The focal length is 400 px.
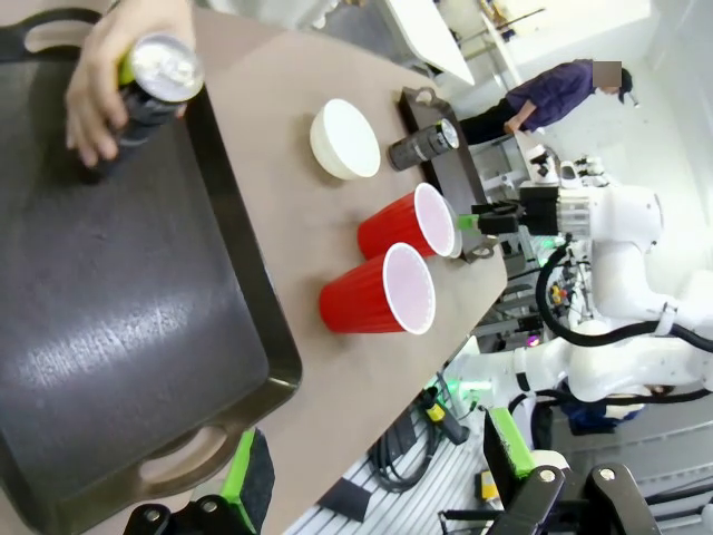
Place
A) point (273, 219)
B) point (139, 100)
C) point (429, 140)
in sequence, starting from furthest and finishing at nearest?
1. point (429, 140)
2. point (273, 219)
3. point (139, 100)

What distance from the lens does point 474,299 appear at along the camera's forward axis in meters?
0.889

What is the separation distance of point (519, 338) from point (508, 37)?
10.344 feet

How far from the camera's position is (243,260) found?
0.389 metres

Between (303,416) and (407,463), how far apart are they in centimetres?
48.4

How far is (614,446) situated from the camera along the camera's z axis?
12.082 feet

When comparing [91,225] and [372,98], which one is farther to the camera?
[372,98]

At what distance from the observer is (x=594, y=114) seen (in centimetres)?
403.9

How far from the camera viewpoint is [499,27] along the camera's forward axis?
137.54 inches

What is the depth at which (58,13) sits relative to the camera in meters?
0.242

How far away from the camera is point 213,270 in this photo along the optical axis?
14.85 inches

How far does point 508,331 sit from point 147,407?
12.495ft

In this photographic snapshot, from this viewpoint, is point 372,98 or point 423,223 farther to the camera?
point 372,98

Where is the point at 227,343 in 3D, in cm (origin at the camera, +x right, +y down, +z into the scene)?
(-11.5, 6.5, 37.2)

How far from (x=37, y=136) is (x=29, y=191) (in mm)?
49

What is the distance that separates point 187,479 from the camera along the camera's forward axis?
0.294 m

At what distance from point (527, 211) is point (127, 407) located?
20.91 inches

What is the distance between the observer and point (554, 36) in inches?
130.94

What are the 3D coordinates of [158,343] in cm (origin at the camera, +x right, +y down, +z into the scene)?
(-15.9, 5.7, 31.2)

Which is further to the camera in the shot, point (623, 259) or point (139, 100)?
point (623, 259)

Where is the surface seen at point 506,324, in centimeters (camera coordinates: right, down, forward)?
(151.2, 46.3, 363.2)

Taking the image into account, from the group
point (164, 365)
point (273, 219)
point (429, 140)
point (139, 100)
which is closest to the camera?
point (139, 100)

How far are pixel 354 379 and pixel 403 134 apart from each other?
501mm
